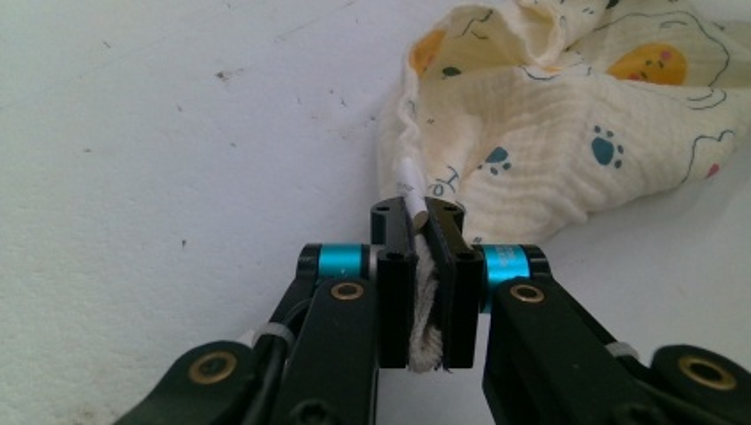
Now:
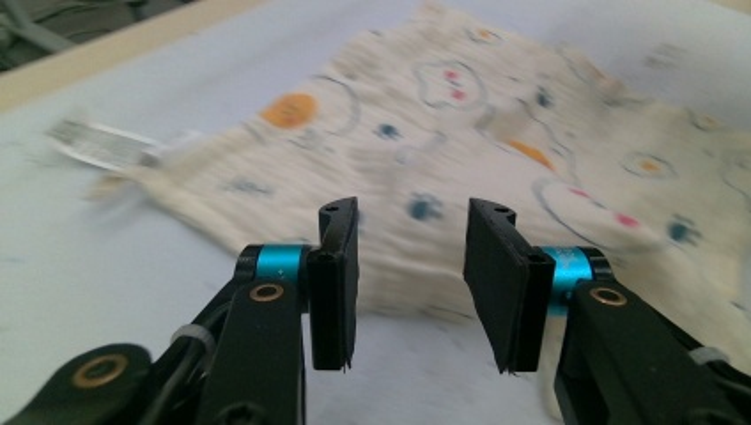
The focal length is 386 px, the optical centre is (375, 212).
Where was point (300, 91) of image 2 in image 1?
out of view
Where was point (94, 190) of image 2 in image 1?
out of view
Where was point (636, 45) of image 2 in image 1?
out of view
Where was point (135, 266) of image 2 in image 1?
[25, 23]
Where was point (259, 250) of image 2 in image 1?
on the gripper
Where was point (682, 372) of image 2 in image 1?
on the gripper
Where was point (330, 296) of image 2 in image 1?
on the gripper
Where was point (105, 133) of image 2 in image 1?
out of view
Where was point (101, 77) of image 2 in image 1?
out of view
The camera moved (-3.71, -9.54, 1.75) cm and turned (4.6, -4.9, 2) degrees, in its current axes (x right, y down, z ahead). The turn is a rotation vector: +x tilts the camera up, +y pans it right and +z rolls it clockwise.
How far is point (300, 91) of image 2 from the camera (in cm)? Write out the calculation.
Match in image 1: out of view, so can't triangulate
Depth ≈ 27.0 cm
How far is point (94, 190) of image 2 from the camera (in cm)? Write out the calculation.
Match in image 1: out of view, so can't triangulate
Depth ≈ 21.1 cm
